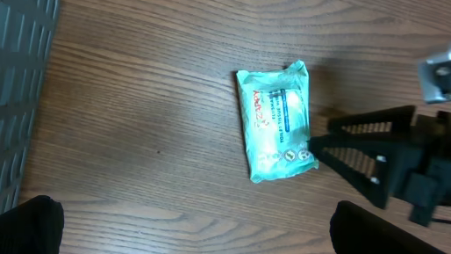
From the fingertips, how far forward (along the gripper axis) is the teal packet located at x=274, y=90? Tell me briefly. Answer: Roughly 21.8 centimeters ahead of the tips.
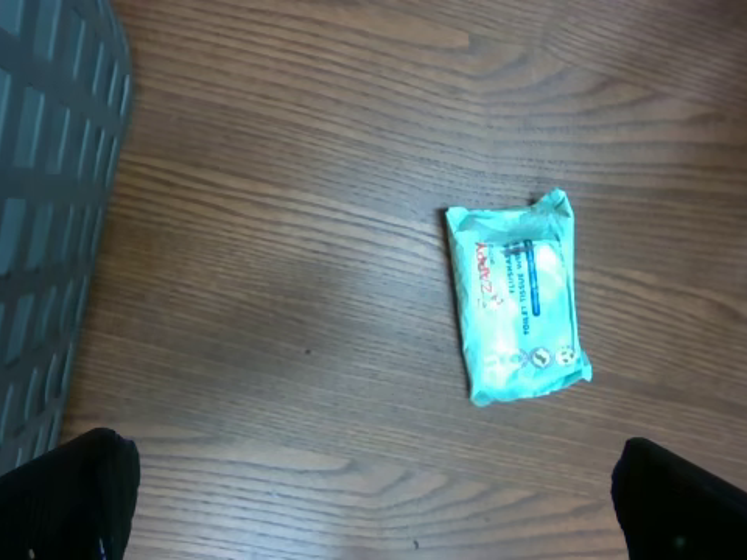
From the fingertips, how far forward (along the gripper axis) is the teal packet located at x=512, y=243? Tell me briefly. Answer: Roughly 21.8 centimeters ahead of the tips.
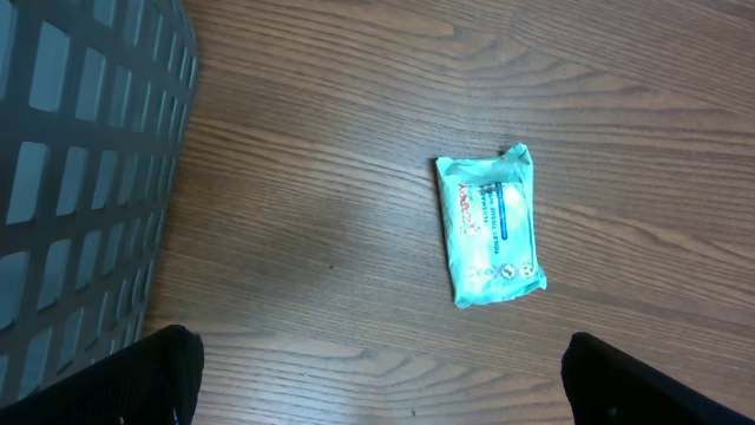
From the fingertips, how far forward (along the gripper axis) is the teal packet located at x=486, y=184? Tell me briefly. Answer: Roughly 21.8 centimeters ahead of the tips.
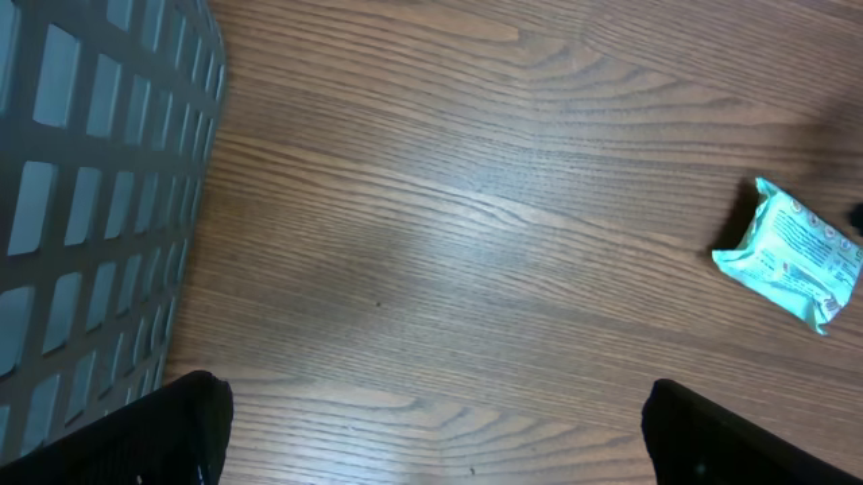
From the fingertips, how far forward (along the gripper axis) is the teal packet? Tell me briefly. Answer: Roughly 22.3 centimeters ahead of the tips.
